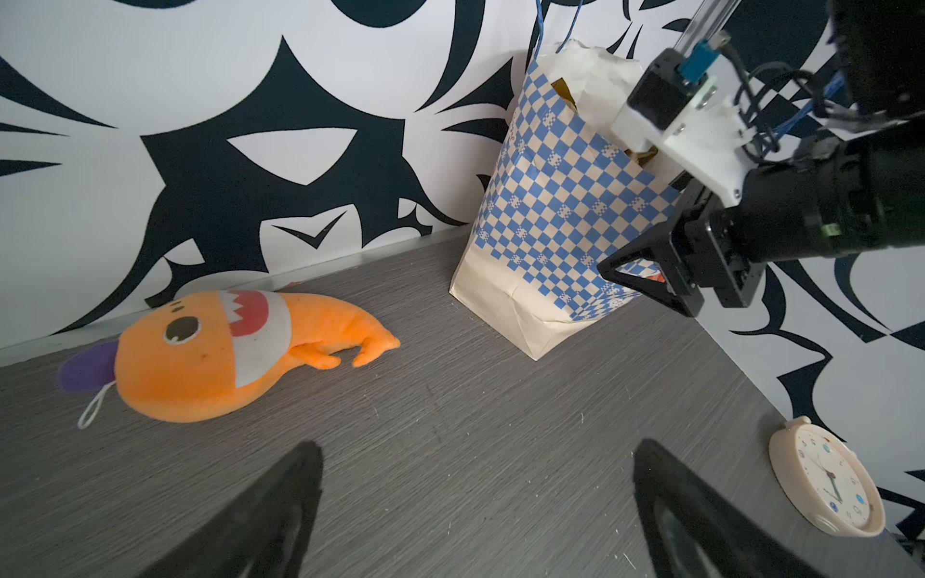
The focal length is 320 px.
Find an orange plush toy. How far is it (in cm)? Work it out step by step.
Location: (210, 350)
Endpoints: (205, 292), (245, 404)
Size in pixels = √((245 - 205)² + (404 - 292)²) = 119 px
True size ≈ 9.7 cm
Distance from the camera = focal length × true size / size in pixels = 320 × 9.7 / 119 = 26.1 cm
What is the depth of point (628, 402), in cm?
45.4
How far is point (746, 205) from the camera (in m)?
0.187
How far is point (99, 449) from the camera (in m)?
0.277
